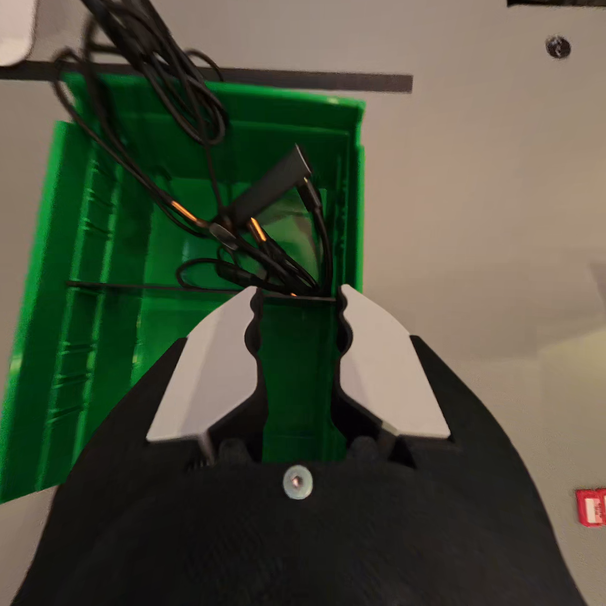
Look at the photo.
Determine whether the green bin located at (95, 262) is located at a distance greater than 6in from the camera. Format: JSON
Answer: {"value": true}
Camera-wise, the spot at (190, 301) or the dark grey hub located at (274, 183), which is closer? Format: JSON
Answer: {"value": "dark grey hub located at (274, 183)"}
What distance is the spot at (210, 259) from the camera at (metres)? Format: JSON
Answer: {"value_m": 0.26}
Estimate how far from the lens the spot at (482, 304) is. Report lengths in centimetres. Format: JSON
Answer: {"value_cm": 28}
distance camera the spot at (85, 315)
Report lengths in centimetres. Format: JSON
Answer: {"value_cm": 20}
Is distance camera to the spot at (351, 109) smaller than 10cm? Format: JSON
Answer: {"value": false}
